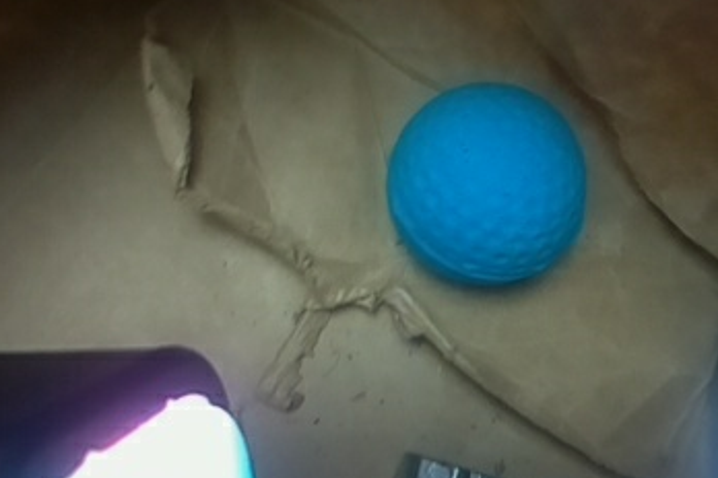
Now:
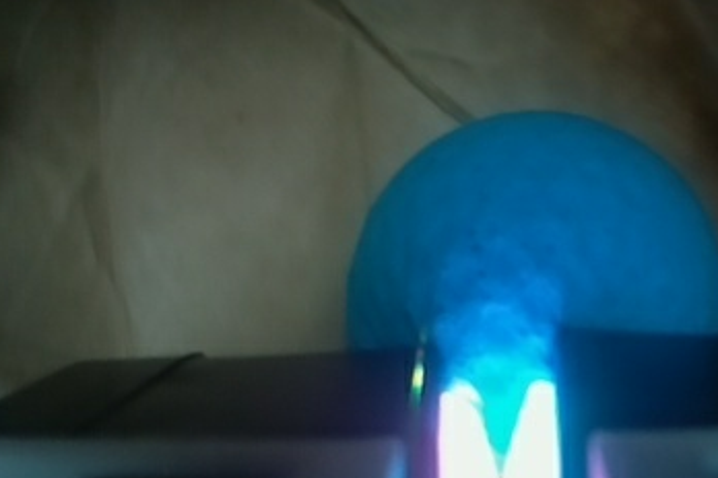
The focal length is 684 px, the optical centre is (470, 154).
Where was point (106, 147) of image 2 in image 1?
[246, 112]
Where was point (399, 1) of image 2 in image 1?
[380, 21]
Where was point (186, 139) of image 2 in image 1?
[282, 105]
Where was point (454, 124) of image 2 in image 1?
[418, 83]
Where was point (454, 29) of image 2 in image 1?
[411, 32]
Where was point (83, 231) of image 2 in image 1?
[243, 151]
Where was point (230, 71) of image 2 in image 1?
[298, 69]
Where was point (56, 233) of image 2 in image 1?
[232, 153]
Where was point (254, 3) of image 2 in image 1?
[305, 33]
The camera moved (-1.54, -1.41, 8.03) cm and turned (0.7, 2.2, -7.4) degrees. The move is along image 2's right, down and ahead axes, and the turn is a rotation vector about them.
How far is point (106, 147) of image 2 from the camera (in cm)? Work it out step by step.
Match in image 1: (246, 112)
Lens distortion: too large to triangulate
Depth ~ 7.5 cm
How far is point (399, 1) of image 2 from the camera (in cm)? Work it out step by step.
Match in image 1: (380, 21)
Lens distortion: small
Corrected for the turn = (380, 21) rotated by (-0.7, -2.2, 7.4) degrees = (371, 17)
Parallax in x = 371 - 399 = -28 px
Pixels from centre = 371 - 470 = -99 px
Depth = (focal length * move right - pixels from centre * move ahead) / parallax = (684 * (-1.54) - (-99) * 8.03) / (-28) = (-1053.36 - (-794.97)) / (-28) = -258.39 / (-28) = 9.2 cm
